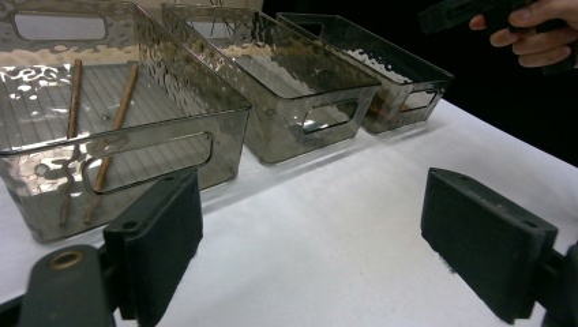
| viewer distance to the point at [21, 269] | 0.17 metres |
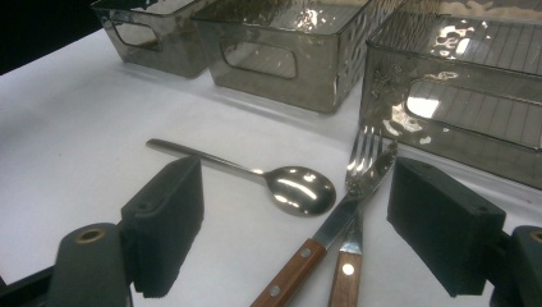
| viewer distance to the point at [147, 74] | 0.36 metres |
